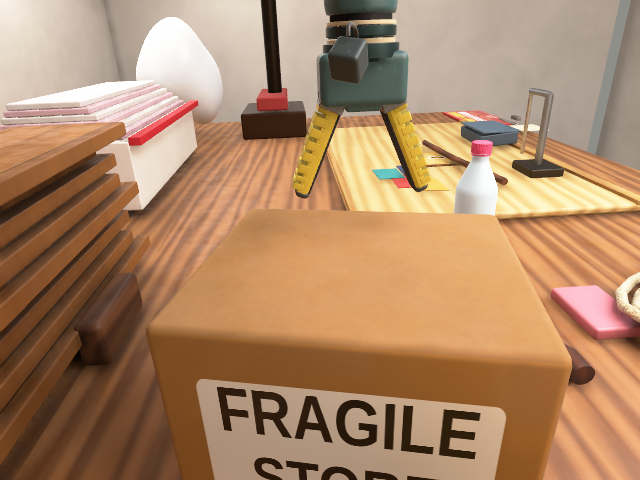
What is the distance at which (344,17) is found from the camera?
368 millimetres

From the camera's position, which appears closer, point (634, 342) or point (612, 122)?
point (634, 342)

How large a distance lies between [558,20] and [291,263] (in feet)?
11.101

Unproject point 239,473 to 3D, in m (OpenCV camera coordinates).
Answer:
(-0.069, 0.200, 0.373)

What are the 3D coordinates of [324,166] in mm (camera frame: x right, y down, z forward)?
(16, -263, 1560)

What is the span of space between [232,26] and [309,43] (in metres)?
0.511

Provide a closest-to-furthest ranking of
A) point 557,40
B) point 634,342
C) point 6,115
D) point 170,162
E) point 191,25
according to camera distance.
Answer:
point 634,342 → point 6,115 → point 170,162 → point 191,25 → point 557,40

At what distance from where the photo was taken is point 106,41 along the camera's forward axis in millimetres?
2737

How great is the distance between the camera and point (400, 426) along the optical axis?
32.0 cm

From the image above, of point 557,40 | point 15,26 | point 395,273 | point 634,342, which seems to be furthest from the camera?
point 557,40

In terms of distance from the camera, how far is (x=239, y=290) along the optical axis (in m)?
0.365

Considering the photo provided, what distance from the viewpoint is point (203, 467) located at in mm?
377

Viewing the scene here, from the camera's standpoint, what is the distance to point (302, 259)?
1.356 ft

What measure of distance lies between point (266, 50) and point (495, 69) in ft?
6.004

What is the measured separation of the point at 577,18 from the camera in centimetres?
295.3

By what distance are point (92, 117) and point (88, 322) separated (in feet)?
2.232

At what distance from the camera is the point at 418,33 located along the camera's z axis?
9.592 ft

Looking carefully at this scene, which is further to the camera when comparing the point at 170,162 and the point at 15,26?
the point at 15,26

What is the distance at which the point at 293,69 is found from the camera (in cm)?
296.3

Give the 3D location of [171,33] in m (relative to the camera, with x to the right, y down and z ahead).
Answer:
(-0.619, -0.861, 1.814)

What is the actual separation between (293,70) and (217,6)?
61.0cm

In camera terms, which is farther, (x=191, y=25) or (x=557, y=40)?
(x=557, y=40)

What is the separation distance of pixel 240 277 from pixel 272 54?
187.3 cm
